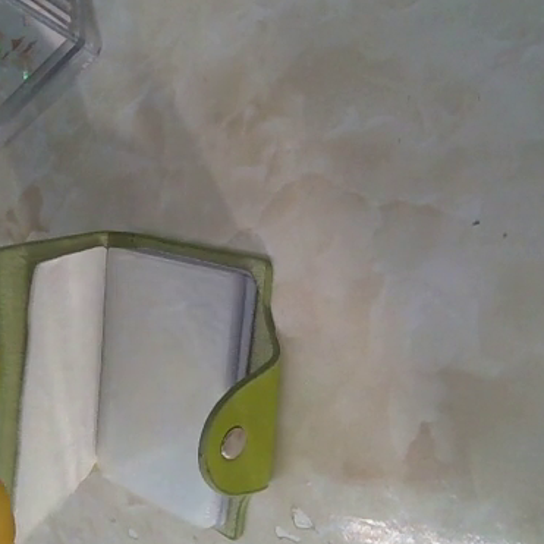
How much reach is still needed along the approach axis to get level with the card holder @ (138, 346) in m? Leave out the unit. 0.129
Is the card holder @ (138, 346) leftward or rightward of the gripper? left
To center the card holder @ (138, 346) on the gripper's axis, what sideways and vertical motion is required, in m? left by 0.057, then down by 0.048
